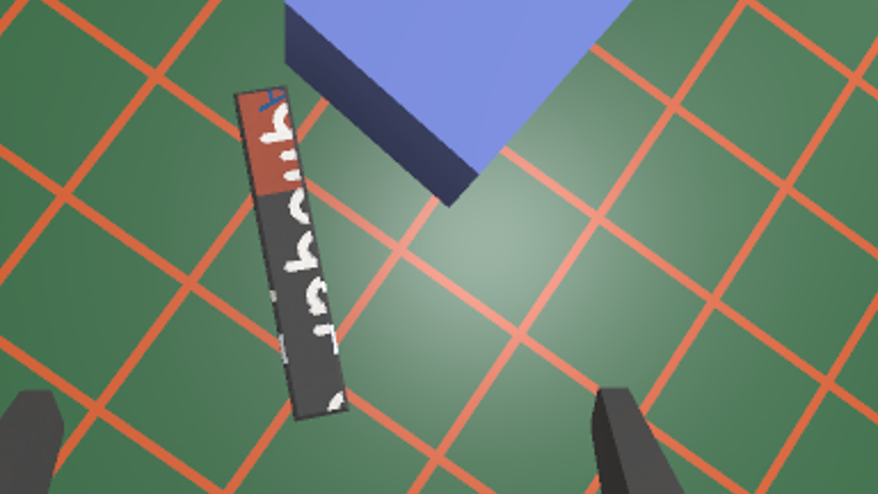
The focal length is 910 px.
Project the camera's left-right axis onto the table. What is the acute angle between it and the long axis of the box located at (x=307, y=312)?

78°

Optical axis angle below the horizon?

77°

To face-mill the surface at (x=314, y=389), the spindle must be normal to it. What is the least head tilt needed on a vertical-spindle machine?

0°

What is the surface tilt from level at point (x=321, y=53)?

90°

